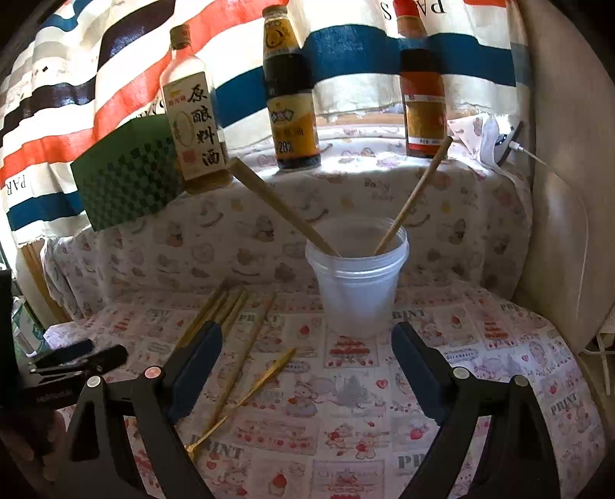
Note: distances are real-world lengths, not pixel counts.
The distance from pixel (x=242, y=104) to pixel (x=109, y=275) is 40 cm.
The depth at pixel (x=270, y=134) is 30 cm.
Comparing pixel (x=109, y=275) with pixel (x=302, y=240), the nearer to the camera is pixel (x=302, y=240).
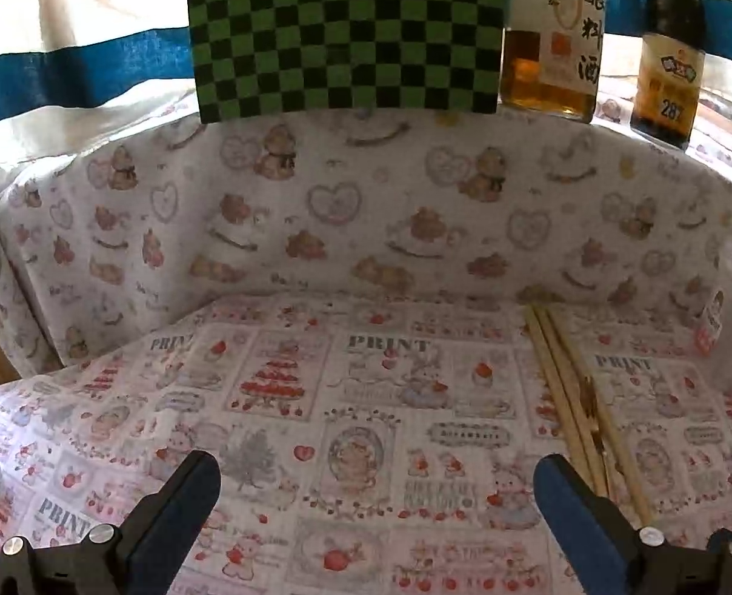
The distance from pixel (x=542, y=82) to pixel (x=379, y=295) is 20 cm.
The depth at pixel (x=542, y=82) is 20 cm.
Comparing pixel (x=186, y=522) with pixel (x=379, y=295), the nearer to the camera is pixel (x=186, y=522).
